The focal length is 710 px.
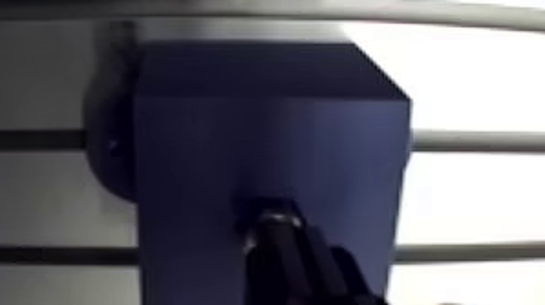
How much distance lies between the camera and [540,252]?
0.981 ft

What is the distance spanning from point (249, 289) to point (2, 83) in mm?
136

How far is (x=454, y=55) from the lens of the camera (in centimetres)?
25.7

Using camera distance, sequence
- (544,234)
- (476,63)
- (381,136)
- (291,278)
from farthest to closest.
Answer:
(544,234)
(476,63)
(381,136)
(291,278)

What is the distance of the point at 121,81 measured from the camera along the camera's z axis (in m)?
0.246

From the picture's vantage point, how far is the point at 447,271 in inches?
11.52

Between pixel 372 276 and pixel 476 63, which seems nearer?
pixel 372 276

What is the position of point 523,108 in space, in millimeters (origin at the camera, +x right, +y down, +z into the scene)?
(101, -18, 267)

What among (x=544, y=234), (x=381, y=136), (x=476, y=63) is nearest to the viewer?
(x=381, y=136)

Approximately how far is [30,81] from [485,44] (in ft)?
0.556

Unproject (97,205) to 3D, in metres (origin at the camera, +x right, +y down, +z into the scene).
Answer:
(-0.067, 0.020, 0.263)

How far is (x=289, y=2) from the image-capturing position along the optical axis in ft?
0.813

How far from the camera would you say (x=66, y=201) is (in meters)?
0.262

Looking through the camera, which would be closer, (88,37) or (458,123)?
(88,37)

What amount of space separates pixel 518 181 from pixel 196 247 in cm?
15.1

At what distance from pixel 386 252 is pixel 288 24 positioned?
90 millimetres

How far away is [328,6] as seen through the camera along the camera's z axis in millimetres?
250

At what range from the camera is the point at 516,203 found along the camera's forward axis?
28.3 cm

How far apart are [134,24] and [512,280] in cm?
19.5

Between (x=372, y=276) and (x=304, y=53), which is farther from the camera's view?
(x=304, y=53)

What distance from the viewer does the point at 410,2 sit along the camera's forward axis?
0.253 m

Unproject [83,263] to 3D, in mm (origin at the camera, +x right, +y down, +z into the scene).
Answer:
(-76, 45, 274)

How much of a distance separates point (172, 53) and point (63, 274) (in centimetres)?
11.1
